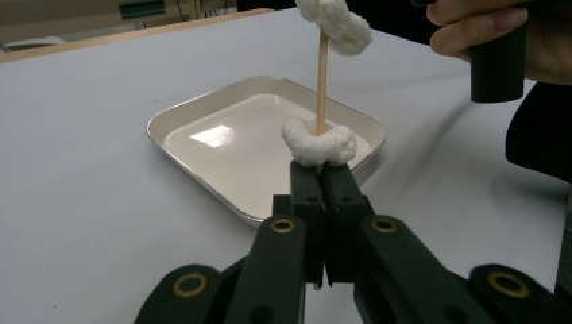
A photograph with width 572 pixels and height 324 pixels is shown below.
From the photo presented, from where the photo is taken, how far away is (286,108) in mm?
288

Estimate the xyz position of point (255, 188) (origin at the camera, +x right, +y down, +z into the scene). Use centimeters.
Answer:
(-2.1, 1.8, 20.4)

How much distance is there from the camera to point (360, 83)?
35.6 cm

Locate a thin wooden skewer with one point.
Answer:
[321, 76]

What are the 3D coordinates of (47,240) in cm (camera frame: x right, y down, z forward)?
(-13.4, 4.4, 16.3)

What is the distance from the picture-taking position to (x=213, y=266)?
0.522 feet

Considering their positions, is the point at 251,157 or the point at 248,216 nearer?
the point at 248,216

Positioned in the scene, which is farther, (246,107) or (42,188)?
(246,107)

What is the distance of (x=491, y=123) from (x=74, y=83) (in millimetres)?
434

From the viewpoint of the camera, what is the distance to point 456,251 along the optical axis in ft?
0.586

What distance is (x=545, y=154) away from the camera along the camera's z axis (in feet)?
0.649

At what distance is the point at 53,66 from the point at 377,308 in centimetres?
40.8

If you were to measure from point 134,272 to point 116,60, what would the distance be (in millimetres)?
297

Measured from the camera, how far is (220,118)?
0.267 metres

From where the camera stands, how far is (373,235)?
6.6cm

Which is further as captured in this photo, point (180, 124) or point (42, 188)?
point (180, 124)

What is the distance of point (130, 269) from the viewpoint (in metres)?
0.154

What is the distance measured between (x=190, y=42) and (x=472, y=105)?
0.374 m

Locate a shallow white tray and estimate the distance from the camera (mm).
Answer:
(176, 114), 244 mm
